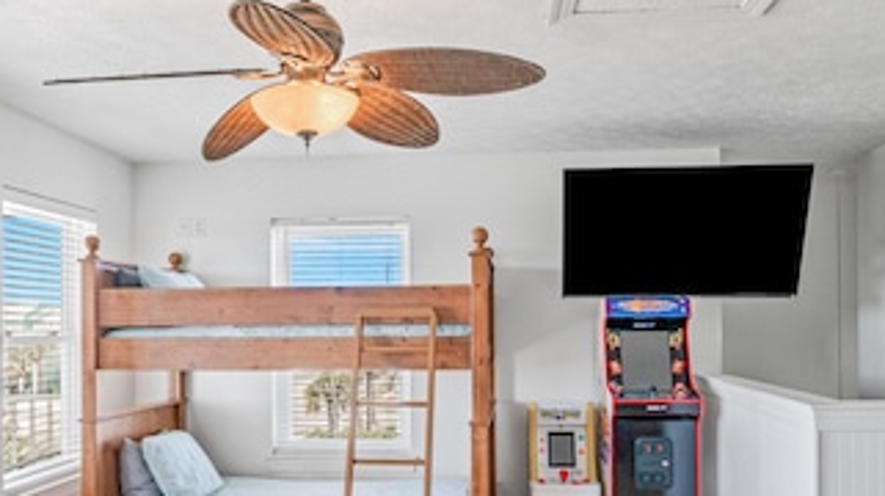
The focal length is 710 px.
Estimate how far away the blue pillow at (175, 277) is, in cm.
394.3
